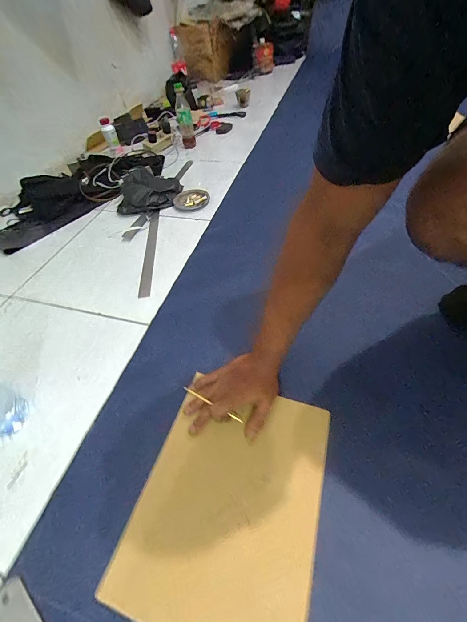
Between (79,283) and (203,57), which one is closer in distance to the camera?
(79,283)

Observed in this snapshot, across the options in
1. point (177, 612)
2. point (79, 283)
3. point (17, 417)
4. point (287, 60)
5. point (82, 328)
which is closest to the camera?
point (177, 612)

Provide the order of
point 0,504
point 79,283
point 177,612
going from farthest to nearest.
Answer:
point 79,283 > point 0,504 > point 177,612

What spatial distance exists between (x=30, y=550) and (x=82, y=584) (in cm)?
8.7

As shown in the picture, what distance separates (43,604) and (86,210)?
91.6cm

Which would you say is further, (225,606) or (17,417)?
(17,417)

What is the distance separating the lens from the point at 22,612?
316 millimetres

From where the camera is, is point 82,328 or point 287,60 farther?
point 287,60

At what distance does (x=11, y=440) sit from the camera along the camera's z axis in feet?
1.417

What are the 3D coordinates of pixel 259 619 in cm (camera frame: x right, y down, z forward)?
(2.9, 34.4, 29.7)

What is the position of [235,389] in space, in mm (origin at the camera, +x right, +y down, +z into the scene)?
(2, 125, 423)

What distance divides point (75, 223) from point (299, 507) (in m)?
0.927

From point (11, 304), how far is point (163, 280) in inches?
14.03

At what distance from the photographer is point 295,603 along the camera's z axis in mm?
304

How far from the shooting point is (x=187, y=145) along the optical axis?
113.0 centimetres

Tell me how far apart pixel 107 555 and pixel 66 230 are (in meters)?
0.813

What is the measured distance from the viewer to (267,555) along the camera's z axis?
329 mm

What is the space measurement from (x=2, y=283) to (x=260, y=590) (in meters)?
0.833

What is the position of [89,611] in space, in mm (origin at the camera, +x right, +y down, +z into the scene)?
(-168, 351, 311)

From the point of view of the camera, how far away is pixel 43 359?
0.521 m

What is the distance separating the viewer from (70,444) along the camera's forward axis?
0.435m

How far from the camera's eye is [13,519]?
1.227 feet

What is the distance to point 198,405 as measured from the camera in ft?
1.451
